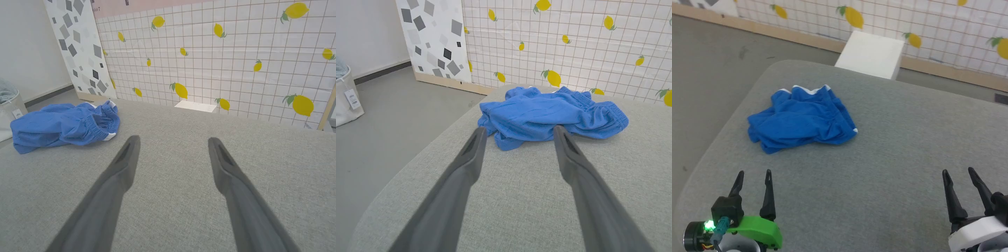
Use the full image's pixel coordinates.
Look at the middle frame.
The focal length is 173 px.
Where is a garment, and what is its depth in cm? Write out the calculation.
Position in the image: (548, 115)
Edge pixels: (477, 123), (617, 106)
Apparent size = √((617 − 477)² + (123 − 106)²) = 141 px
Physical size ≈ 23.7 cm
Depth = focal length × physical size ÷ apparent size = 173 × 23.7 ÷ 141 = 29.1 cm
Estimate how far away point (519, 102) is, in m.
0.289
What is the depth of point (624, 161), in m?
0.258
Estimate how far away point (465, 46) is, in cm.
110.3
